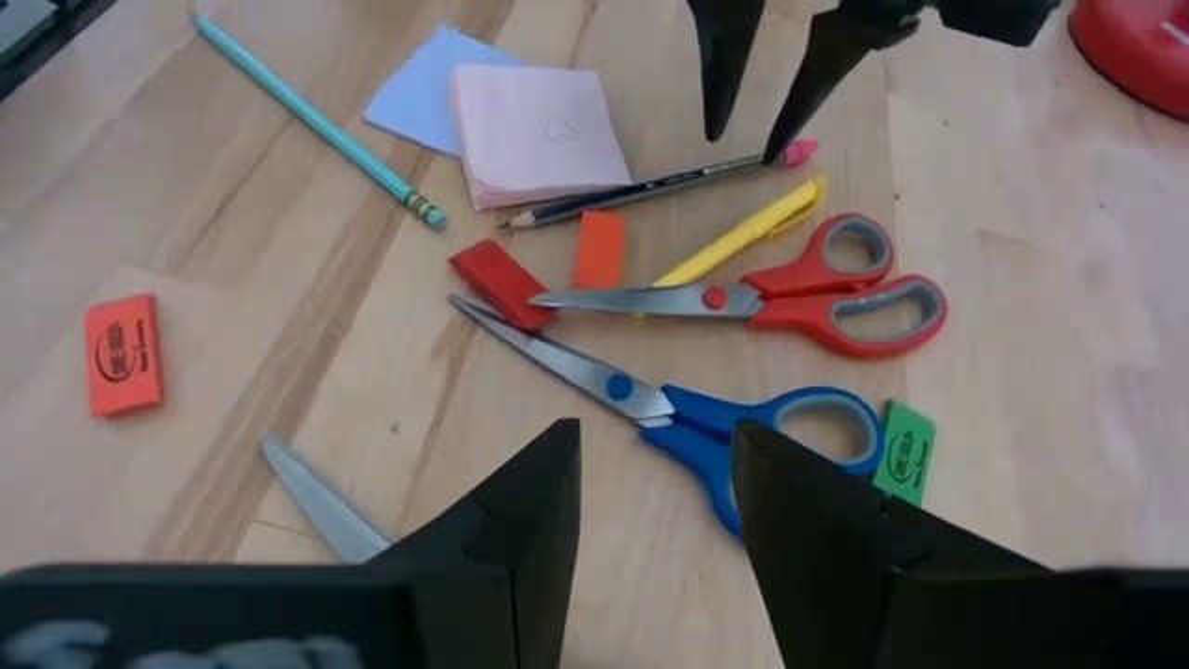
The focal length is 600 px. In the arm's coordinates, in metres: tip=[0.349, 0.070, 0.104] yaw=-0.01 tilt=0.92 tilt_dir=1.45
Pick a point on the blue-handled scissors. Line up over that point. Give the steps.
Blue-handled scissors: pixel (688, 419)
Spot straight below the gripper: (580, 565)
Offset right in the image ~ 0.039 m
Offset up in the image ~ 0.053 m
Image right, in the arm's axes = (cos(yaw), sin(yaw)) = (cos(-0.01), sin(-0.01)) = (1.000, -0.010)
Image up, in the arm's axes = (-sin(yaw), cos(yaw)) = (0.010, 1.000)
Move = offset right * image right + offset up * image up = 0.039 * (1.000, -0.010) + 0.053 * (0.010, 1.000) = (0.040, 0.053) m
Goal = tip + move = (0.349, 0.070) + (0.040, 0.053) = (0.389, 0.123) m
Distance to move = sqrt(0.040**2 + 0.053**2) = 0.066 m
Lined up before the move (within 0.02 m)? 0.066 >= 0.02, so no
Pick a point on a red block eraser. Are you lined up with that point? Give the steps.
Red block eraser: pixel (125, 380)
Spot straight below the gripper: (580, 565)
Offset right in the image ~ -0.161 m
Offset up in the image ~ 0.053 m
Image right, in the arm's axes = (cos(yaw), sin(yaw)) = (cos(-0.01), sin(-0.01)) = (1.000, -0.010)
Image up, in the arm's axes = (-sin(yaw), cos(yaw)) = (0.010, 1.000)
Move = offset right * image right + offset up * image up = -0.161 * (1.000, -0.010) + 0.053 * (0.010, 1.000) = (-0.160, 0.055) m
Goal = tip + move = (0.349, 0.070) + (-0.160, 0.055) = (0.189, 0.125) m
Distance to move = sqrt((-0.160)**2 + 0.055**2) = 0.169 m
Lined up (within 0.02 m)? 0.169 >= 0.02, so no
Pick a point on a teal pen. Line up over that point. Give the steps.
Teal pen: pixel (415, 201)
Spot straight below the gripper: (580, 565)
Offset right in the image ~ -0.077 m
Offset up in the image ~ 0.148 m
Image right, in the arm's axes = (cos(yaw), sin(yaw)) = (cos(-0.01), sin(-0.01)) = (1.000, -0.010)
Image up, in the arm's axes = (-sin(yaw), cos(yaw)) = (0.010, 1.000)
Move = offset right * image right + offset up * image up = -0.077 * (1.000, -0.010) + 0.148 * (0.010, 1.000) = (-0.076, 0.149) m
Goal = tip + move = (0.349, 0.070) + (-0.076, 0.149) = (0.273, 0.219) m
Distance to move = sqrt((-0.076)**2 + 0.149**2) = 0.167 m
Lined up before the move (within 0.02 m)? 0.167 >= 0.02, so no
